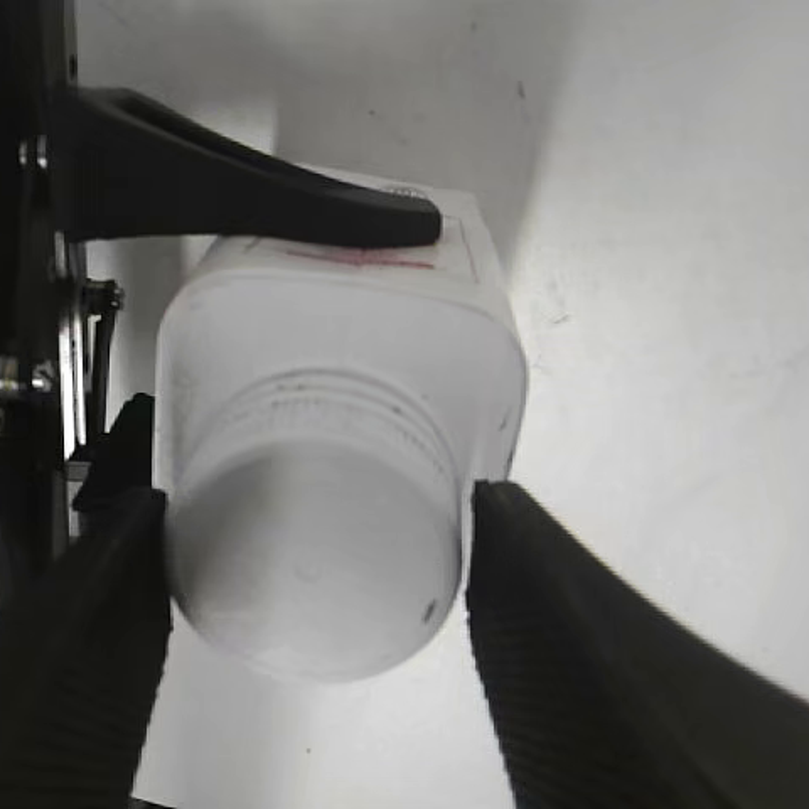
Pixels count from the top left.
Operator: If rows were numbered upward starting from the bottom edge, which of the whole bottle at pixel <342, 407> or the cap at pixel <312, 565> would be in a higher-numbered row?
Robot: the whole bottle
Operator: If pixel rows were numbered from the bottom of the photo upward, which of the whole bottle at pixel <342, 407> or the cap at pixel <312, 565> would sit on a higher-numbered row?
Robot: the whole bottle
